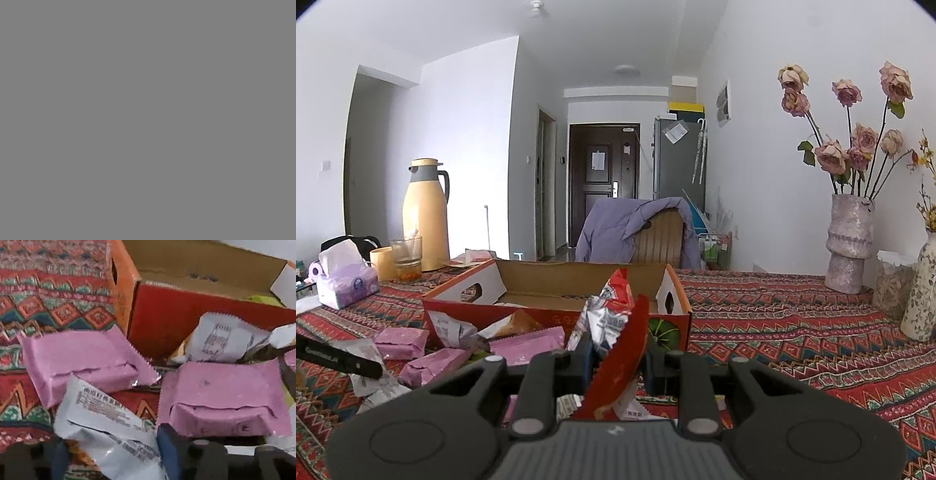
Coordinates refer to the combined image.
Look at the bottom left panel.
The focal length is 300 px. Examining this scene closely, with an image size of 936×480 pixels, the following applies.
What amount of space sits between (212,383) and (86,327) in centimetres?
14.2

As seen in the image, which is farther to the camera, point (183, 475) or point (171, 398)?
point (171, 398)

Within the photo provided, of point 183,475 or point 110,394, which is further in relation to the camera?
point 110,394

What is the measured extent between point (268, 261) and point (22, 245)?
1.401ft

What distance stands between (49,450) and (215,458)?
0.191 ft

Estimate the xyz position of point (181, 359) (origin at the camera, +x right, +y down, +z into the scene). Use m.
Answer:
(0.029, -0.001, 0.259)

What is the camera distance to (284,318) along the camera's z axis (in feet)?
0.881

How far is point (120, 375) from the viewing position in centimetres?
21.7

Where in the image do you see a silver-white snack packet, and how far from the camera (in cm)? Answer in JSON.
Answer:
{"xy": [108, 430], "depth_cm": 13.4}

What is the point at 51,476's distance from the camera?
9.3 centimetres

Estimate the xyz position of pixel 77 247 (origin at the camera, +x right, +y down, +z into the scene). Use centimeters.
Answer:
(-12.0, -19.7, 48.8)

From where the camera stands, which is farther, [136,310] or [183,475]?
[136,310]

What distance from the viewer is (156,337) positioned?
0.258 metres

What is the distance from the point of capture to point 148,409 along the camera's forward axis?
8.69 inches

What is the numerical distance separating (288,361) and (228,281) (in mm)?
294

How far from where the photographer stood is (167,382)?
231 millimetres

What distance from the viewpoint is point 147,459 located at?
0.436ft

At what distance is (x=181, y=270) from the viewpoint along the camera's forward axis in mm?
464

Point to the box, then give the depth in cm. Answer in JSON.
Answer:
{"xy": [200, 282], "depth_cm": 46.8}
